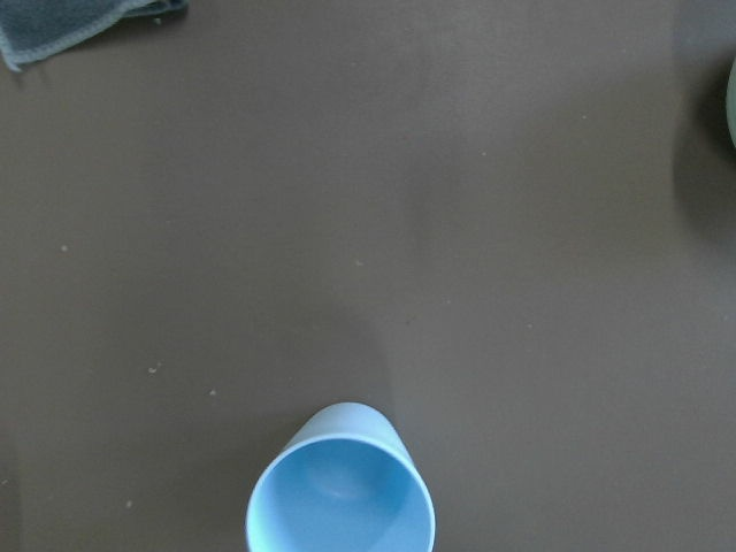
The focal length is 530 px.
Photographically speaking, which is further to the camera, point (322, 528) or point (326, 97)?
point (326, 97)

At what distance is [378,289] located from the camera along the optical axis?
29.7cm

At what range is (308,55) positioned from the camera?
294mm

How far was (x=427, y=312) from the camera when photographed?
0.297m

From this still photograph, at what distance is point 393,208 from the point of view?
296 millimetres

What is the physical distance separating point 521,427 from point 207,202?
0.707ft

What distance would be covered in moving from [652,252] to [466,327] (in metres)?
0.111

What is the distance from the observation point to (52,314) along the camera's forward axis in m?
0.298

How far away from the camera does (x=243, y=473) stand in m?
0.300

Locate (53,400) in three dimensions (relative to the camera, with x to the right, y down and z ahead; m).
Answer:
(-0.178, 0.071, 0.299)

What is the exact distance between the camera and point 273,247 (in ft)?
0.972

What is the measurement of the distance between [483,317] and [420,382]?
0.166 feet

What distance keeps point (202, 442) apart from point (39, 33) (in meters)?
0.242

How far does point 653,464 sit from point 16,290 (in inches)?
14.60

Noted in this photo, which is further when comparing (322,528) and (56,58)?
(56,58)

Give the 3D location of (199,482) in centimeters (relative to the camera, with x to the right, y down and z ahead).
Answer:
(-9.6, 11.7, 30.0)

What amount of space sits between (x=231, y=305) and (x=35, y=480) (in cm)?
15.0

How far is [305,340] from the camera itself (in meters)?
0.298

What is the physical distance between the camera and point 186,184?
0.970 ft

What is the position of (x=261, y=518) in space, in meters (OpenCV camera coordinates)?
(-0.047, 0.105, 0.230)

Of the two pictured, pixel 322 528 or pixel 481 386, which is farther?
pixel 481 386
